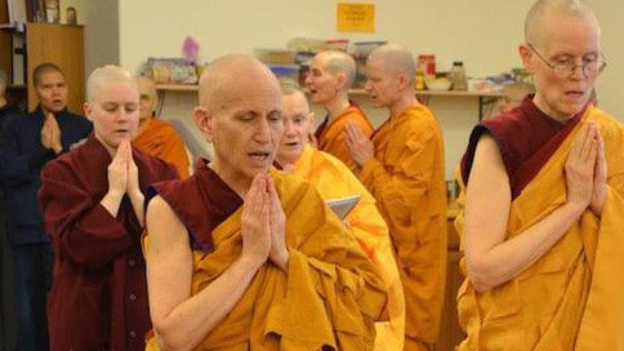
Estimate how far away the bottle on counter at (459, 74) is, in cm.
621.5
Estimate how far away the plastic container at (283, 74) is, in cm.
575.0
